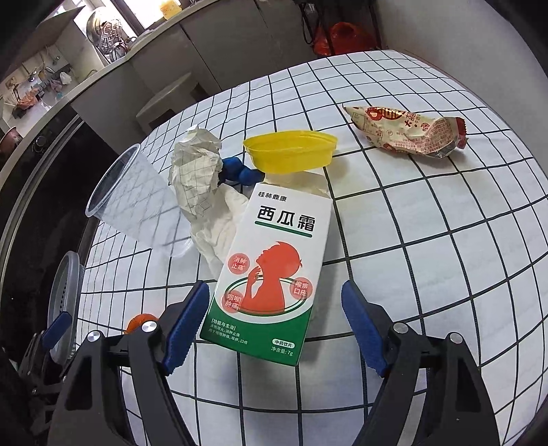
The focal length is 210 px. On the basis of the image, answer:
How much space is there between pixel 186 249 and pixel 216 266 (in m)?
0.062

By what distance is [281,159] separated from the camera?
13.7 cm

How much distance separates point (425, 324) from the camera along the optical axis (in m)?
0.091

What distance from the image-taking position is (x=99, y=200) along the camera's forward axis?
128 mm

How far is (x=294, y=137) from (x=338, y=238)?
8.3cm

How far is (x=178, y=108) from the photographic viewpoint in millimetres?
675

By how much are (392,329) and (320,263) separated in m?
0.051

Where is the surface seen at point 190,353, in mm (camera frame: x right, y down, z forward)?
(-65, 91, 133)

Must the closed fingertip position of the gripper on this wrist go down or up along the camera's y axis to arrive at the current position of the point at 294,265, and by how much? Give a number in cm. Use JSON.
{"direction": "up", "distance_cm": 2.0}

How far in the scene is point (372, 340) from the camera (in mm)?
70

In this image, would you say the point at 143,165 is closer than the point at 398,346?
No

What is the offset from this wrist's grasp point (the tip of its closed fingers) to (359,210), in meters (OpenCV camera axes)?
(0.059, -0.054, 0.011)

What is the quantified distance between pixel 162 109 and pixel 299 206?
2.885 feet

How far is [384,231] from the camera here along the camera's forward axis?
127mm

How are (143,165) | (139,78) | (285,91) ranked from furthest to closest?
(139,78), (285,91), (143,165)

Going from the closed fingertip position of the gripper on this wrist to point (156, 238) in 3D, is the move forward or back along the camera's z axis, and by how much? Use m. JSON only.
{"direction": "forward", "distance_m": 0.028}

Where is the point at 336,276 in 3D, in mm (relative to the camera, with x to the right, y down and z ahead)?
(38, 26, 126)

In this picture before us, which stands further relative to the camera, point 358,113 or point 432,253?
point 358,113

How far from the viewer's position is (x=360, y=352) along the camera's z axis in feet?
0.326

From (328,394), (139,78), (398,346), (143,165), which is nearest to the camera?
(398,346)

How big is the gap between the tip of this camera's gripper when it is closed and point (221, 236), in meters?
0.054

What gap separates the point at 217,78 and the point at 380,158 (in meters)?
1.073

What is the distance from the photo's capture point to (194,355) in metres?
0.132

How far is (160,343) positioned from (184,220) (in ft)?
0.407

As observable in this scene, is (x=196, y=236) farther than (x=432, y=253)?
Yes

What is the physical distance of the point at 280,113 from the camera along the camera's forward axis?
237 mm

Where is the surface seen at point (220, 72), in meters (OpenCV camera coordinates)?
(-0.278, -0.817, 0.810)
